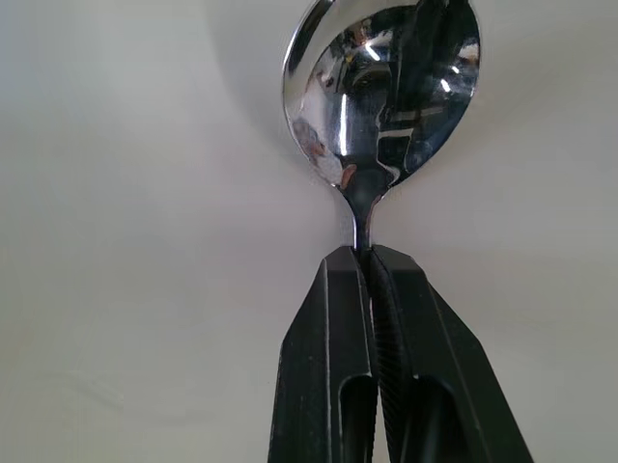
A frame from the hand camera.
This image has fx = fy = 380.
Q: Which one is less deep in the scene, the spot at (338, 45) or the spot at (306, 362)?
A: the spot at (306, 362)
Q: Let me know the depth of the spot at (262, 211). [centimeters]
A: 10.5 centimeters
Q: Give the 3D distance separating the spot at (272, 171) and the metal spoon seen at (381, 87). [centimeters]
A: 3.5 centimeters
Q: If you stretched a string from the spot at (338, 45) straight to the spot at (407, 124), how long would it be, in centimeters?
A: 2.4 centimeters
Q: What's the camera depth reading for the metal spoon seen at (381, 87), in centimeters?
A: 8.9 centimeters
Q: What distance separates the spot at (164, 249) from the spot at (306, 362), in centimeters?
A: 6.3 centimeters
Q: How far is the spot at (272, 171) from where the picture was taken, in centimeters?
A: 10.3 centimeters
Q: In this photo, does the spot at (407, 124) lie less than 20 centimeters from the point the shot was taken from?
A: yes
